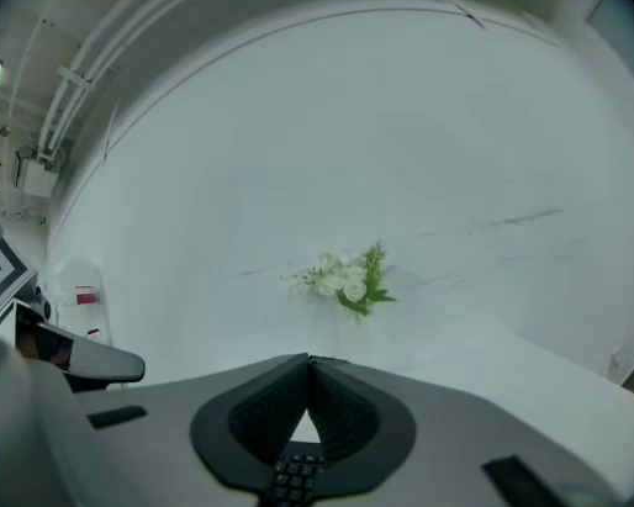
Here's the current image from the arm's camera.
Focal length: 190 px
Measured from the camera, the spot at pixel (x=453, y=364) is 345mm away.
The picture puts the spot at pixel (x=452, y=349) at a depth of 358mm.
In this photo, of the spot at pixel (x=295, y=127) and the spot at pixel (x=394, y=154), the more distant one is the spot at pixel (x=295, y=127).
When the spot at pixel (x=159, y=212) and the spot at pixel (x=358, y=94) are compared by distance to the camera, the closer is the spot at pixel (x=358, y=94).
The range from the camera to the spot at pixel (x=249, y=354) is 454mm.
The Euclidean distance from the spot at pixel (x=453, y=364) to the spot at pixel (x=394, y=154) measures 530mm.
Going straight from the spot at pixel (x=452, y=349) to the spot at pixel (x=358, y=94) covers 741mm.
